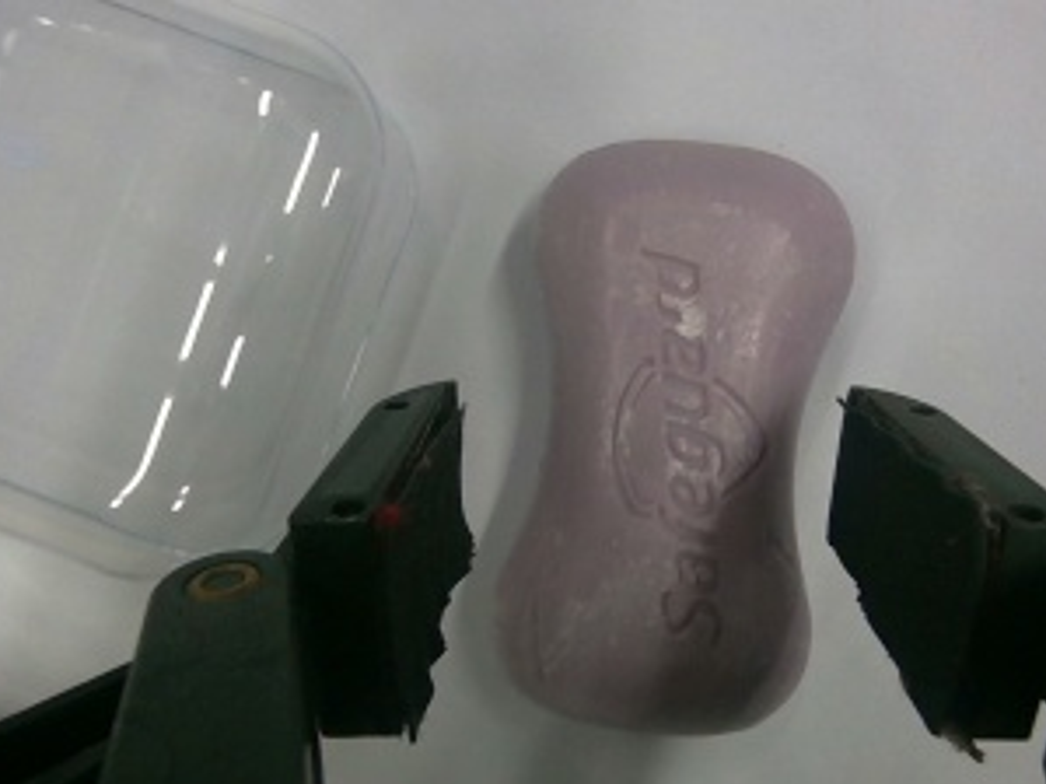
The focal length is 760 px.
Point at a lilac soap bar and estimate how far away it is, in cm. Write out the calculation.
Position in the image: (697, 236)
Edge pixels: (644, 730), (706, 145)
Apparent size = √((706 − 644)² + (730 − 145)²) = 588 px
Actual size ≈ 8.9 cm
Depth = focal length × actual size ÷ apparent size = 760 × 8.9 ÷ 588 = 11.5 cm
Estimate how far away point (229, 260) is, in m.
0.142
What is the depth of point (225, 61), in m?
0.141
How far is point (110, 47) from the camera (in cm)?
14.2
